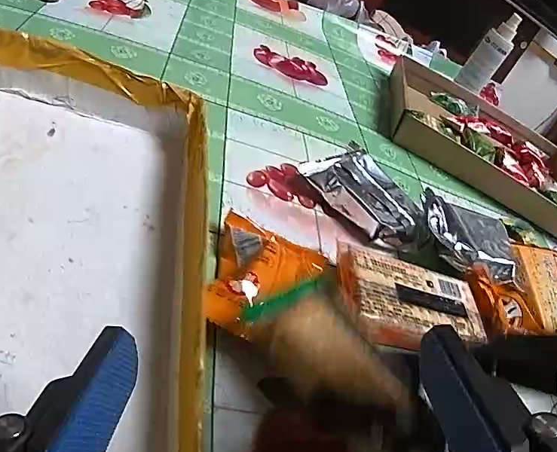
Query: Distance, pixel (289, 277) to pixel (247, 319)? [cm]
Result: The straight-line distance between pixel (289, 277) and pixel (247, 319) is 4.2 centimetres.
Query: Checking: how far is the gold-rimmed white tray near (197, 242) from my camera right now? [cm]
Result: Relative to the camera, the gold-rimmed white tray near (197, 242) sits at a depth of 20.4 centimetres.
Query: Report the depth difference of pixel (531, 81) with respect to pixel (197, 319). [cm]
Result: Compared with pixel (197, 319), pixel (531, 81) is farther from the lens by 186.9 centimetres.
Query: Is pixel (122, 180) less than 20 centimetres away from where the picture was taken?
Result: no
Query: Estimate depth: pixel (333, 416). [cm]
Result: The camera is separated from pixel (333, 416) by 16.9 centimetres.
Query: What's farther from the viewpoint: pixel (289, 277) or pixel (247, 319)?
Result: Ranking pixel (289, 277) and pixel (247, 319) by depth, the farther comes out as pixel (289, 277).
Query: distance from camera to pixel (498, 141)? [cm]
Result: The distance from the camera to pixel (498, 141) is 59.9 centimetres.
